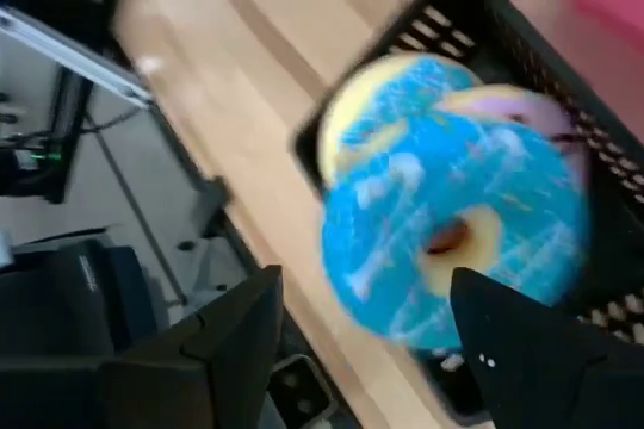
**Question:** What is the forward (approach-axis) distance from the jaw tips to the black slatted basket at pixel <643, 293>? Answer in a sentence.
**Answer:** Counting only the direction the gripper points, the black slatted basket at pixel <643, 293> is ahead of the jaw tips by 1.5 inches.

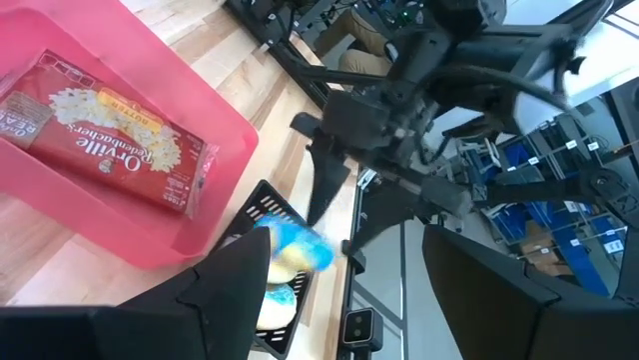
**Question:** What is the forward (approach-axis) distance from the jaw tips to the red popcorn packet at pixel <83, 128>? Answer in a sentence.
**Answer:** Counting only the direction the gripper points, the red popcorn packet at pixel <83, 128> is ahead of the jaw tips by 7.1 inches.

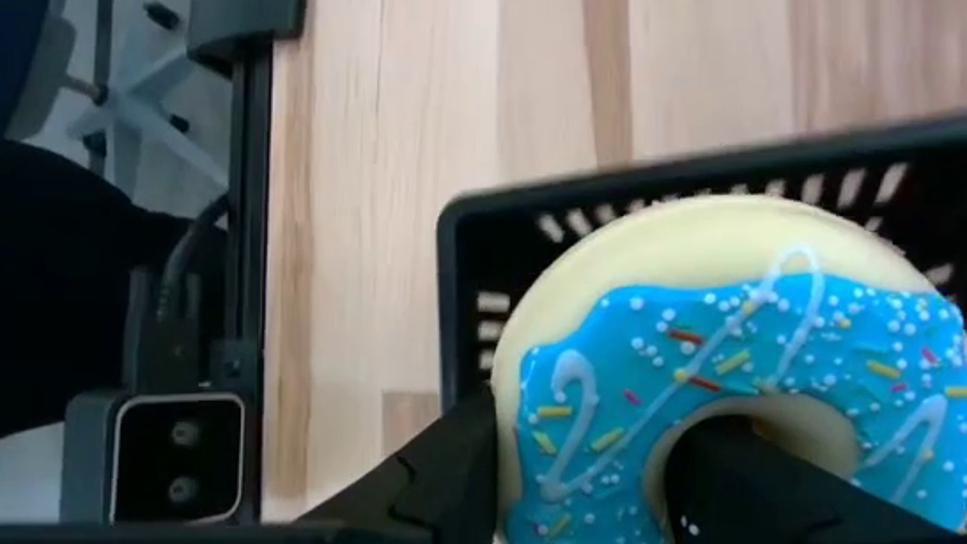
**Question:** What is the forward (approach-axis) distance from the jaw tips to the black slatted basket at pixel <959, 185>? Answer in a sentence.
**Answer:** Counting only the direction the gripper points, the black slatted basket at pixel <959, 185> is ahead of the jaw tips by 0.4 inches.

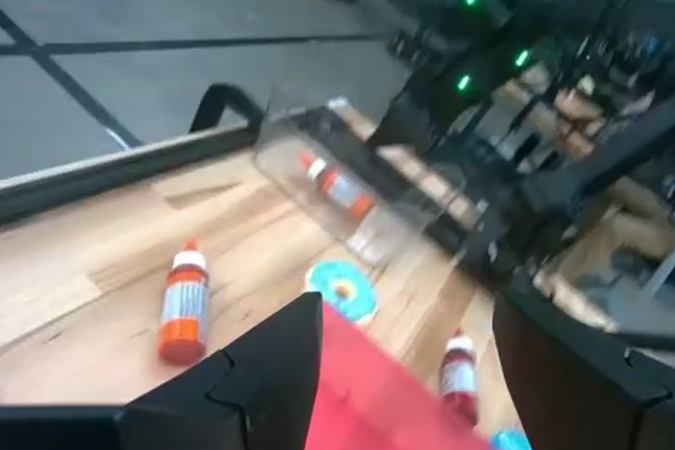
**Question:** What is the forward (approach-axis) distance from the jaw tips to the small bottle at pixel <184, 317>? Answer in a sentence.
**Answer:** Counting only the direction the gripper points, the small bottle at pixel <184, 317> is ahead of the jaw tips by 8.5 inches.

